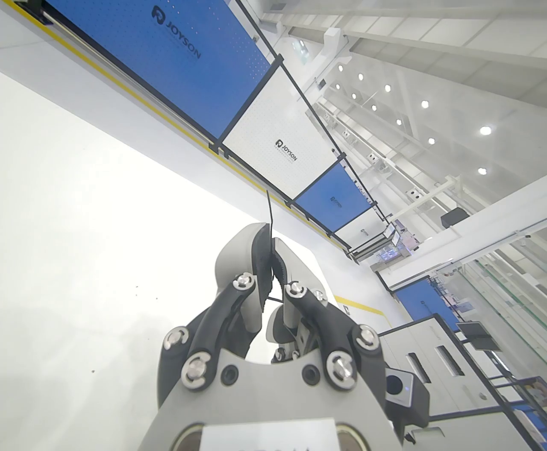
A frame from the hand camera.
[INFO] measured depth of the surface at column 65, row 296: 0.2 metres
[INFO] the surface at column 65, row 296 distance from the surface at column 200, row 180: 1.6 metres
[INFO] deeper object, the surface at column 200, row 180 vs the surface at column 466, row 357: the surface at column 200, row 180
[INFO] the surface at column 167, row 189 z distance from camera: 0.4 metres
[INFO] the surface at column 466, row 48 camera range: 2.9 metres
[INFO] the surface at column 414, row 270 camera range: 3.6 metres
[INFO] the surface at column 391, row 226 observed depth: 3.1 metres
[INFO] Distance (the surface at column 466, row 48, the surface at column 466, row 357): 4.8 metres
